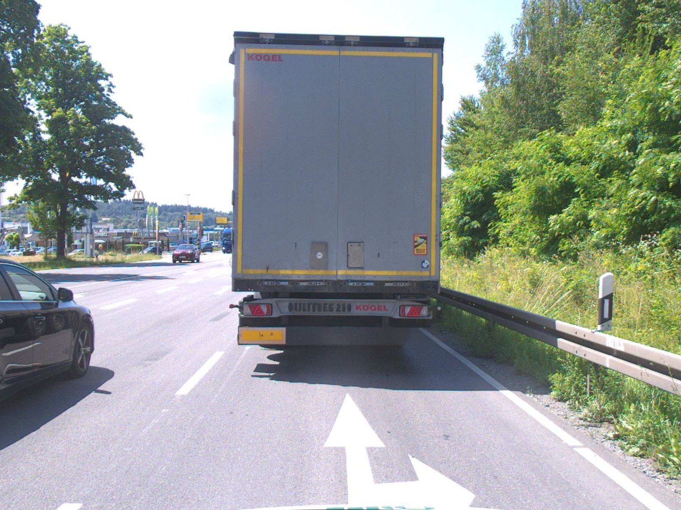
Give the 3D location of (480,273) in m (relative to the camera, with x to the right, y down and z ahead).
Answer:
(4.55, 0.56, 22.28)

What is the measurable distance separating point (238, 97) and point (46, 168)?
5042cm

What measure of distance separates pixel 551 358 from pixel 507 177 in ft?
72.1

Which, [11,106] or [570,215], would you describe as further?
[11,106]

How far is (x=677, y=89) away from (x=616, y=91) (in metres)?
6.73

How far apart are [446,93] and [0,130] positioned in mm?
31764

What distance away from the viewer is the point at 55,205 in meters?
51.1

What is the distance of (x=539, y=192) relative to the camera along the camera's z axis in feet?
68.5

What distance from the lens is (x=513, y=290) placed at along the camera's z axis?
18.0m

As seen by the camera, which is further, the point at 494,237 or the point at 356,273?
the point at 494,237

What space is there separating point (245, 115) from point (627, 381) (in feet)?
16.6

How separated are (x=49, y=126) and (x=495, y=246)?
41.1m

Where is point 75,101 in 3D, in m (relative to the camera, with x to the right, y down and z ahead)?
(-21.50, -11.86, 55.72)

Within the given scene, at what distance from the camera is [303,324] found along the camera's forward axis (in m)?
9.34

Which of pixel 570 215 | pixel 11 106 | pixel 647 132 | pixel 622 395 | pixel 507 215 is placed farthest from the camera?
pixel 11 106

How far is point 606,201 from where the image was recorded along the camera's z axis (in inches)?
718

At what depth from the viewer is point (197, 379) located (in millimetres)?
8129

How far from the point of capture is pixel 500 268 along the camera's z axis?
72.7 ft

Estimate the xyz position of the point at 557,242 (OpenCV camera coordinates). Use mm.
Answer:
(6751, -376, 21334)

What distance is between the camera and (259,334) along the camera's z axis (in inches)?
329

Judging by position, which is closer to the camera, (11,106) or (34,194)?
(11,106)

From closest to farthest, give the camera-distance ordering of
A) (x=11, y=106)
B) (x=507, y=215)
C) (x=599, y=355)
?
1. (x=599, y=355)
2. (x=507, y=215)
3. (x=11, y=106)

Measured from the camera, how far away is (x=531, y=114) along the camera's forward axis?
35.8 metres
